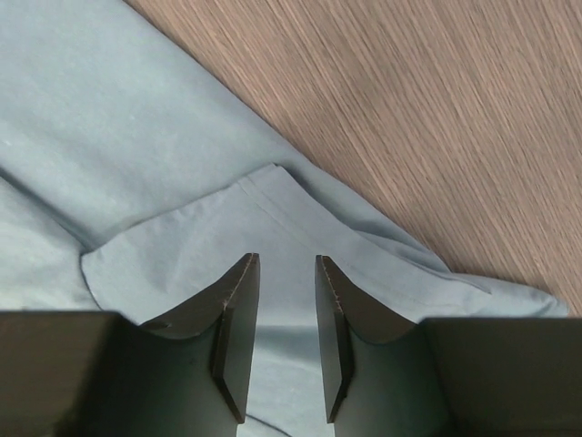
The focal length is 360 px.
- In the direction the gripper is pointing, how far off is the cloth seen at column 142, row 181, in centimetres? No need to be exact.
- approx. 7 centimetres
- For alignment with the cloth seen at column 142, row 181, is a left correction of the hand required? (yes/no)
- yes
